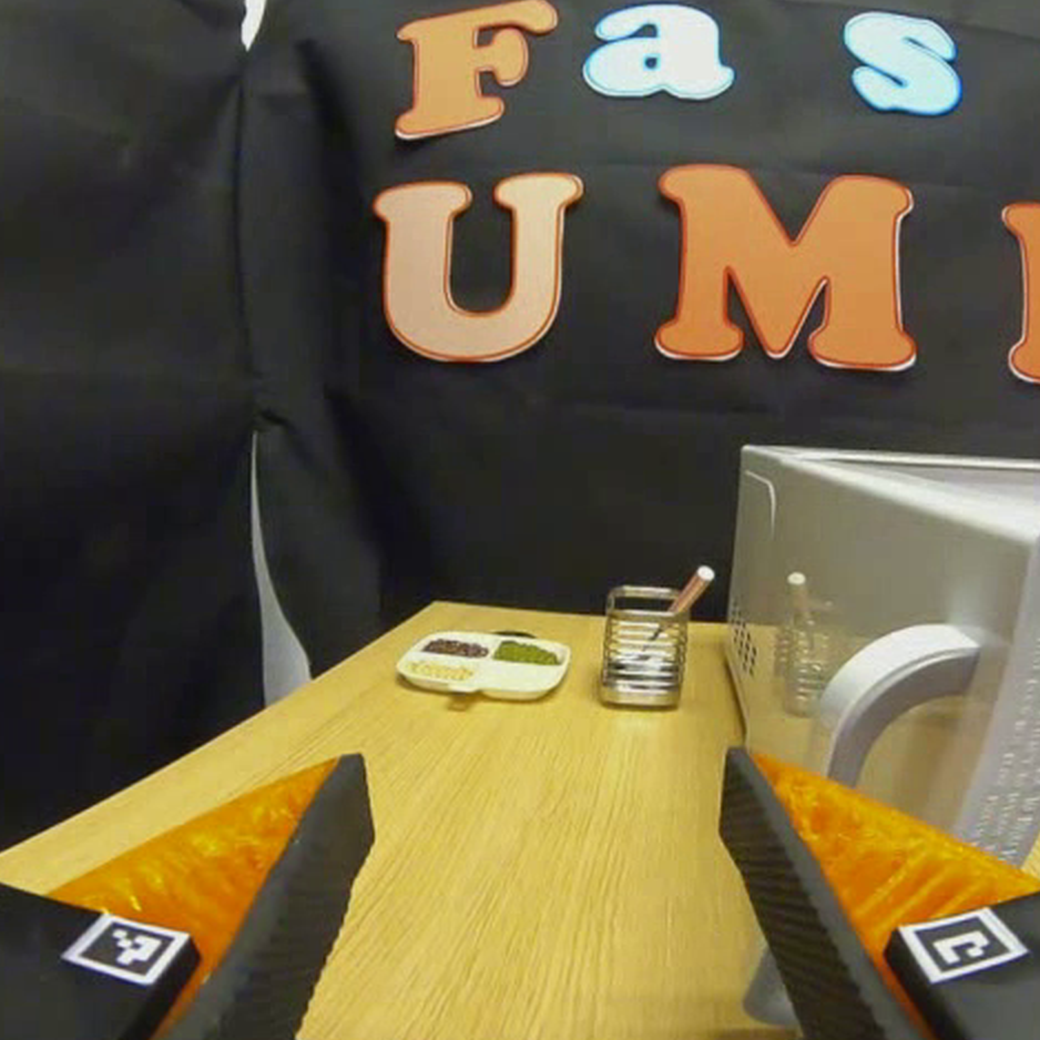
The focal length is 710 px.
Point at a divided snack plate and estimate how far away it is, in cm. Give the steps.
Position in the image: (484, 666)
Opposite edges: (398, 661), (568, 669)
Size in the image = √((568 - 398)² + (669 - 661)²) = 170 px
True size ≈ 17.1 cm
Depth = focal length × true size / size in the image = 710 × 17.1 / 170 = 71.4 cm
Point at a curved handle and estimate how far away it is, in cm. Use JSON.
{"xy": [881, 697], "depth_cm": 13.7}
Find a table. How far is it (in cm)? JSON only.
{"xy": [537, 852], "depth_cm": 36.3}
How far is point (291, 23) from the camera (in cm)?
108.0
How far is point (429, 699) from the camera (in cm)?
60.6
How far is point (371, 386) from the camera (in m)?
1.077
